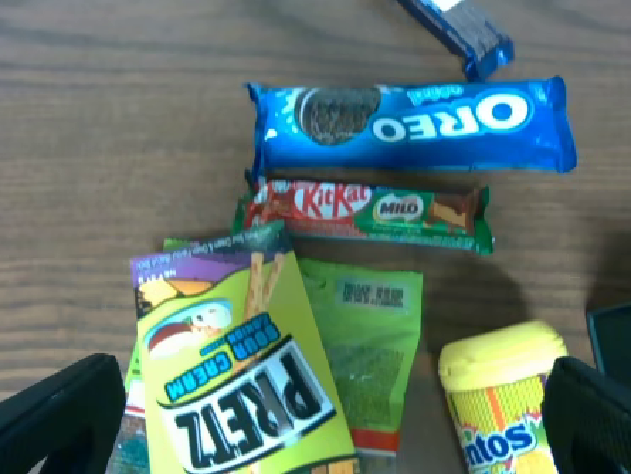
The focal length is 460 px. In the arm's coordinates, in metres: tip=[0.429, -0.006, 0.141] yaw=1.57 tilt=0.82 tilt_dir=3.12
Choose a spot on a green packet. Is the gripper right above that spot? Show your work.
Green packet: at (365, 301)
Where the gripper would land: (321, 388)
Error right in the picture ≈ 0.023 m
Error up in the picture ≈ 0.044 m
Picture right, in the arm's axes = (cos(yaw), sin(yaw)) = (cos(1.57), sin(1.57)) = (0.001, 1.000)
Picture up, in the arm's axes = (-sin(yaw), cos(yaw)) = (-1.000, 0.001)
Move = error right × picture right + error up × picture up = 0.023 × (0.001, 1.000) + 0.044 × (-1.000, 0.001) = (-0.044, 0.023) m
Goal = tip + move = (0.429, -0.006) + (-0.044, 0.023) = (0.385, 0.017) m
Distance to move = √((-0.044)² + 0.023²) = 0.050 m
Lined up (within 0.02 m)? 0.050 ≥ 0.02, so no
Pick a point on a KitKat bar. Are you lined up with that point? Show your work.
KitKat bar: at (328, 210)
Where the gripper would land: (321, 388)
Error right in the picture ≈ 0.002 m
Error up in the picture ≈ 0.089 m
Picture right, in the arm's axes = (cos(yaw), sin(yaw)) = (cos(1.57), sin(1.57)) = (0.001, 1.000)
Picture up, in the arm's axes = (-sin(yaw), cos(yaw)) = (-1.000, 0.001)
Move = error right × picture right + error up × picture up = 0.002 × (0.001, 1.000) + 0.089 × (-1.000, 0.001) = (-0.089, 0.002) m
Goal = tip + move = (0.429, -0.006) + (-0.089, 0.002) = (0.340, -0.004) m
Distance to move = √((-0.089)² + 0.002²) = 0.089 m
Lined up (within 0.02 m)? 0.089 ≥ 0.02, so no
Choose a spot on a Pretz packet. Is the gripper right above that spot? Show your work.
Pretz packet: at (246, 416)
Where the gripper would land: (321, 388)
Error right in the picture ≈ -0.031 m
Error up in the picture ≈ -0.011 m
Picture right, in the arm's axes = (cos(yaw), sin(yaw)) = (cos(1.57), sin(1.57)) = (0.001, 1.000)
Picture up, in the arm's axes = (-sin(yaw), cos(yaw)) = (-1.000, 0.001)
Move = error right × picture right + error up × picture up = -0.031 × (0.001, 1.000) + (-0.011) × (-1.000, 0.001) = (0.011, -0.031) m
Goal = tip + move = (0.429, -0.006) + (0.011, -0.031) = (0.440, -0.037) m
Distance to move = √(0.011² + (-0.031)²) = 0.033 m
Lined up (within 0.02 m)? 0.033 ≥ 0.02, so no
